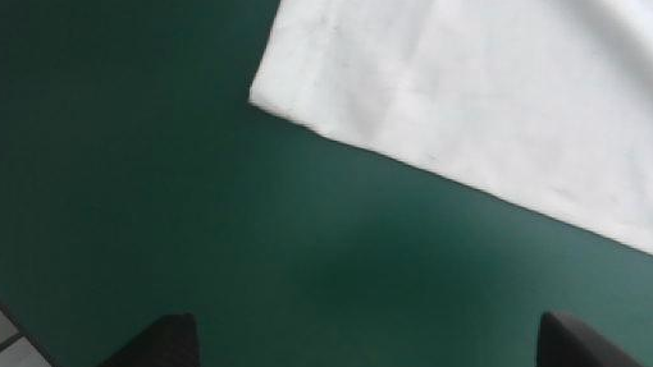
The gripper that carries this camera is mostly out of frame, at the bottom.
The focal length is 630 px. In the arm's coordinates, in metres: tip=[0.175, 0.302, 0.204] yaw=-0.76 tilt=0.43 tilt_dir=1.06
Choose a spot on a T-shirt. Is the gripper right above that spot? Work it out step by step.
T-shirt: pixel (524, 69)
Where the gripper would land: (391, 296)
Gap right in the image ≈ 0.046 m
Gap up in the image ≈ 0.082 m
Image right, in the arm's axes = (cos(yaw), sin(yaw)) = (cos(-0.76), sin(-0.76)) = (0.725, -0.689)
Image up, in the arm's axes = (-sin(yaw), cos(yaw)) = (0.689, 0.725)
Move = gap right × image right + gap up × image up = 0.046 × (0.725, -0.689) + 0.082 × (0.689, 0.725) = (0.090, 0.028) m
Goal = tip + move = (0.175, 0.302) + (0.090, 0.028) = (0.265, 0.330) m
Distance to move = √(0.090² + 0.028²) = 0.094 m
Lined up (within 0.02 m)? 0.094 ≥ 0.02, so no
